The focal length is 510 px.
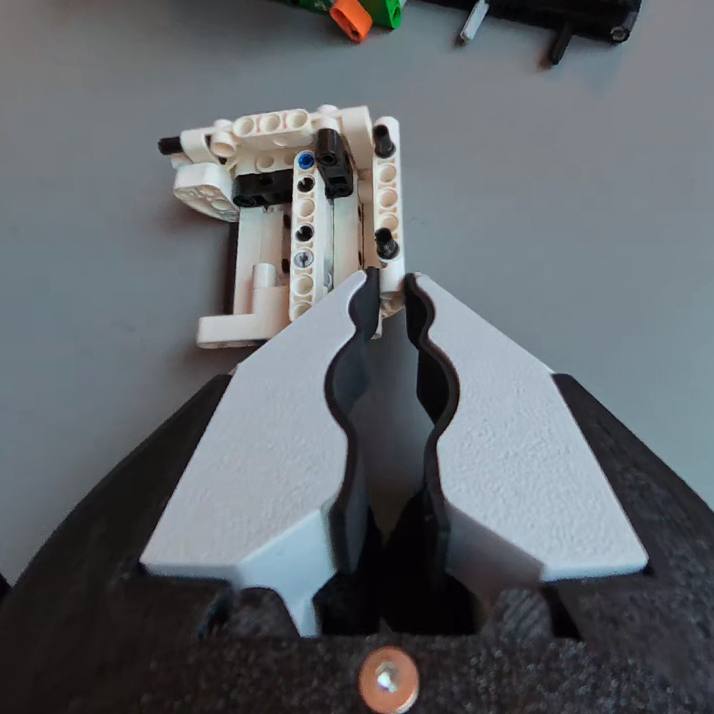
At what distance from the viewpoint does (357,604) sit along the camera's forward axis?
0.140 m

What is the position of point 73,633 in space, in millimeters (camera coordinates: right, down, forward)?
(-31, 31, 62)

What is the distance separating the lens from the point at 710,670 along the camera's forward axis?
0.053m

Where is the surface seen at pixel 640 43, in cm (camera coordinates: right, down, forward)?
(9.6, -10.6, 15.7)

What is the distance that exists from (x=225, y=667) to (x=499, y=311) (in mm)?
119

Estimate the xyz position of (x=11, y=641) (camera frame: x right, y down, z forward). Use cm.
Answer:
(-3.8, 3.1, 6.2)

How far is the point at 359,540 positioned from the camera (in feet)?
0.291

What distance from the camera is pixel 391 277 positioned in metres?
0.138

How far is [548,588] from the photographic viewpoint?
62mm

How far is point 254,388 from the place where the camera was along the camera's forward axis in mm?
95

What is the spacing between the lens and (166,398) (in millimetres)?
170

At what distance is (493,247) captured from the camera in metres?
0.154

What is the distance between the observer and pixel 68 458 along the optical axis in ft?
0.568
